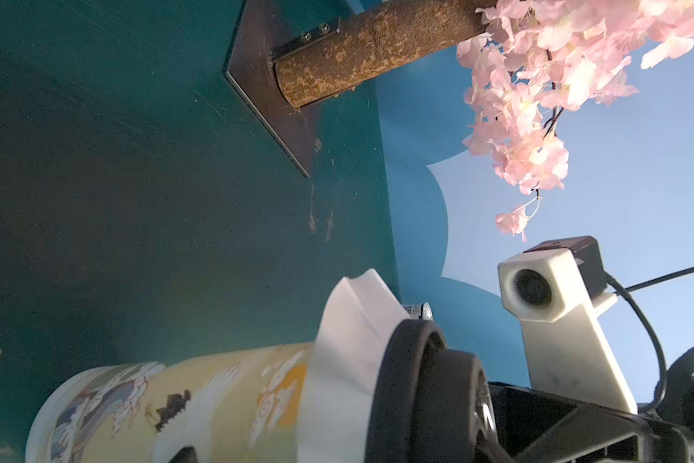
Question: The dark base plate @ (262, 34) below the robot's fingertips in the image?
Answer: No.

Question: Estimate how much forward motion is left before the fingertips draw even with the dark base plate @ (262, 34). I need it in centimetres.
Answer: About 32.2 cm, forward only.

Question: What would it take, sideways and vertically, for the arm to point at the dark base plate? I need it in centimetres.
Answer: Roughly 7.1 cm left and 9.4 cm up.

